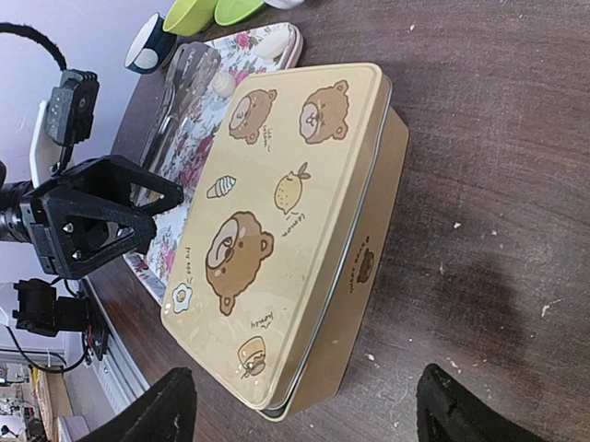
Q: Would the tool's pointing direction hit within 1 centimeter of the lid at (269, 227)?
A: No
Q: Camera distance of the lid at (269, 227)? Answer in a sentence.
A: From where the picture was taken, the lid at (269, 227) is about 16 centimeters away.
